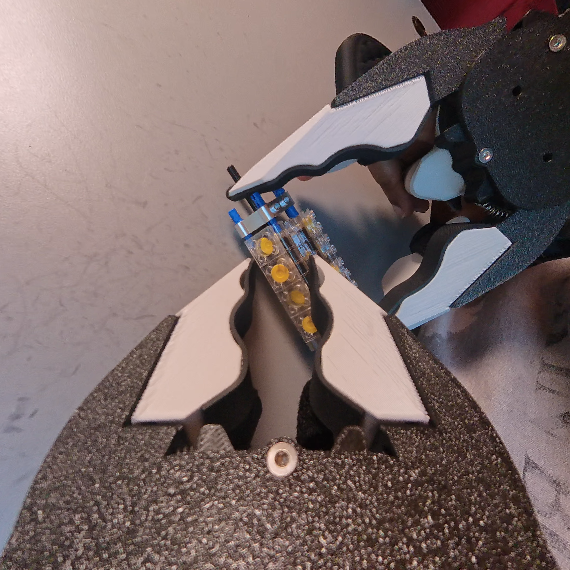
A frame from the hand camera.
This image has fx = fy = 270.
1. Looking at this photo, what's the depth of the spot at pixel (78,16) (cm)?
13.9
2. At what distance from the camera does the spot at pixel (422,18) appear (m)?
0.406
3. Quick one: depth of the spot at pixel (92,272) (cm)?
11.6
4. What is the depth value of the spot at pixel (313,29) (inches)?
9.8
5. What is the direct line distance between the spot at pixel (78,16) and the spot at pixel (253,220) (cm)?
13.6
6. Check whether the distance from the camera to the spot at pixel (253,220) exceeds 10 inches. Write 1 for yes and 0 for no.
0
